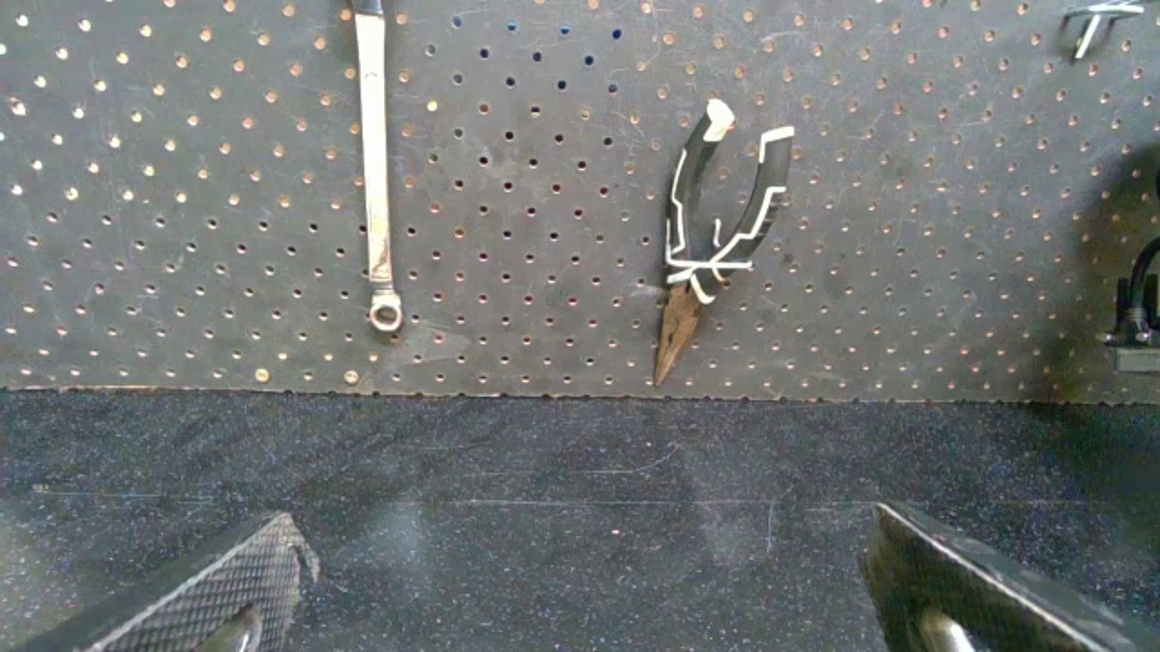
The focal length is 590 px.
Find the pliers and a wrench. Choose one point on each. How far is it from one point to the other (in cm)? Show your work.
Pliers: pixel (702, 259), depth ≈ 33.9 cm
Wrench: pixel (385, 283), depth ≈ 33.2 cm
Offset in the image plane ≈ 18.1 cm
Depth offset = 33.9 - 33.2 = 0.7 cm
Distance = sqrt(offset in the image plane^2 + depth offset^2) = sqrt(18.1^2 + 0.7^2) = 18.1 cm
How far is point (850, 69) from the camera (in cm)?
30.1
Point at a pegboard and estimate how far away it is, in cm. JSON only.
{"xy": [965, 227], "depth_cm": 34.5}
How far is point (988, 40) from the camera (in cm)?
30.1
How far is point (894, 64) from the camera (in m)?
0.302
